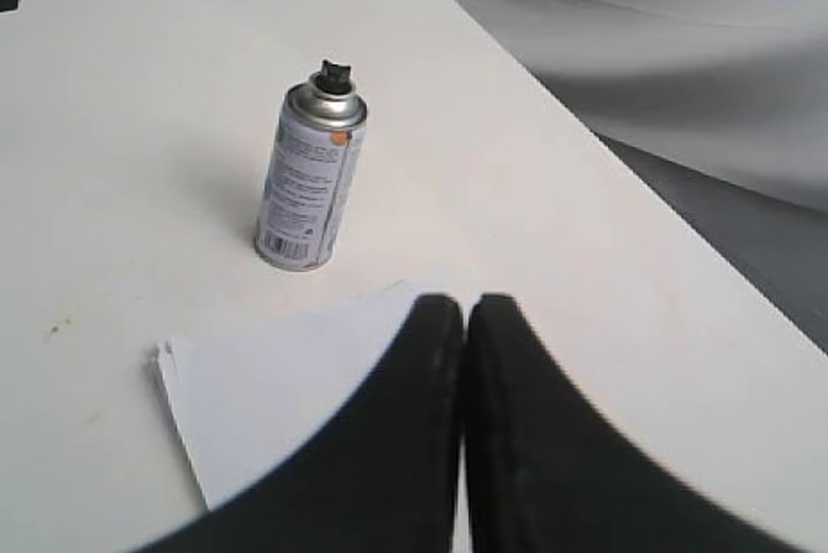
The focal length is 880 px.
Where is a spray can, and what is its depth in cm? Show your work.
Position in the image: (321, 129)
Edge pixels: (273, 157), (352, 177)
Apparent span = √((352 - 273)² + (177 - 157)²) = 81 px
Actual span ≈ 5.5 cm
Depth = focal length · actual span / apparent span = 880 · 5.5 / 81 = 59.8 cm
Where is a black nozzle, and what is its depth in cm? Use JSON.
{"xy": [333, 77], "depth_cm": 57.8}
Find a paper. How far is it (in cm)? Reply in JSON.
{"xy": [253, 391], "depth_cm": 54.6}
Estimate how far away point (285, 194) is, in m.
0.601
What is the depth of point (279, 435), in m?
0.526
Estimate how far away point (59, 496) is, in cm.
46.5
